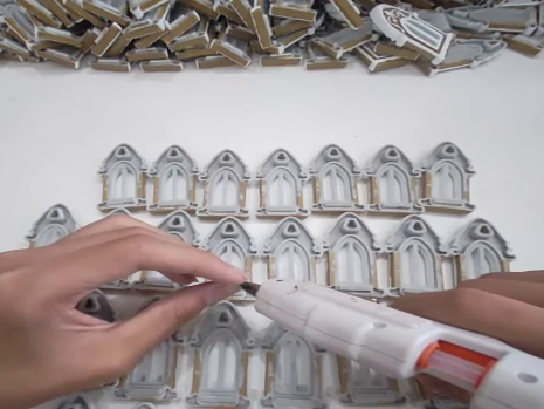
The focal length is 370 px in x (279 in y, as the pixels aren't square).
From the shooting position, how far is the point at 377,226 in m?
0.26

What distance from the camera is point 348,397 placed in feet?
0.59

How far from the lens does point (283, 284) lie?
0.16m

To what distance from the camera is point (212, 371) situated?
0.621 feet

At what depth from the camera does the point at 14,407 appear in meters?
0.13

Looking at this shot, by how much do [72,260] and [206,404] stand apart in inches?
5.12

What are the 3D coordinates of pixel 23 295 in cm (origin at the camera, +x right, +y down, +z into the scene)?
(-8.6, 4.1, 11.3)

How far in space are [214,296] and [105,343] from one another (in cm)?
5.5

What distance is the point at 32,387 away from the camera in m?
0.12

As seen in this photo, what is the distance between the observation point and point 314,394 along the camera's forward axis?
0.588ft

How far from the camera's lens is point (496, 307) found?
13.4cm

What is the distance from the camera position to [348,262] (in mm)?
239

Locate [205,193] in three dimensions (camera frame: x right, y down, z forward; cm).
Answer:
(-4.9, -0.9, 26.8)

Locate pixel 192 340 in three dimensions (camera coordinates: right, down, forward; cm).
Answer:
(-4.6, 10.5, 19.4)
